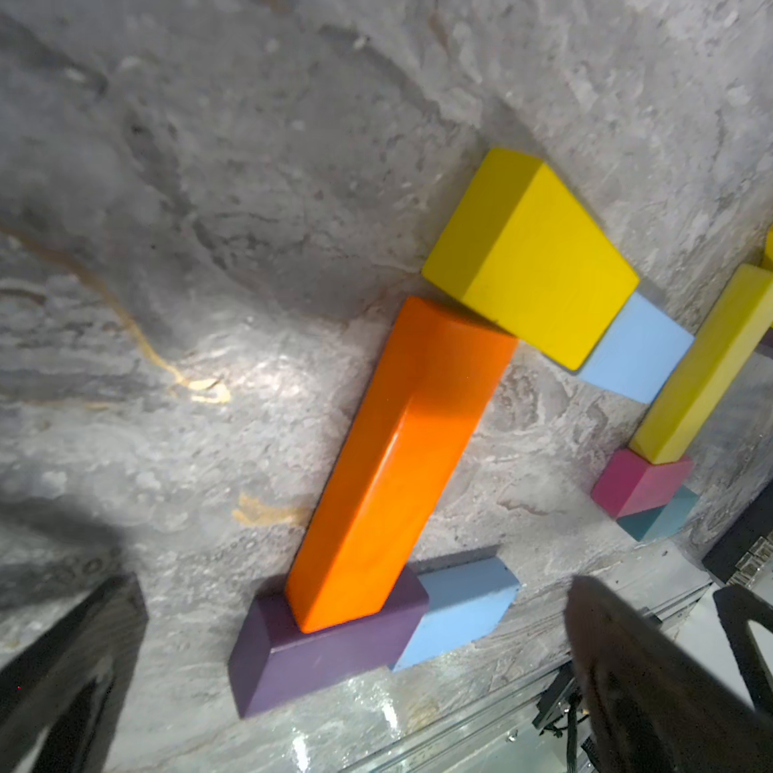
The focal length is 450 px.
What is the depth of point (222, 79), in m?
0.066
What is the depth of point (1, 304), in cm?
6.6
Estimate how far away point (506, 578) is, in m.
0.191
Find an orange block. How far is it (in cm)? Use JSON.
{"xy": [399, 457], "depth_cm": 10.9}
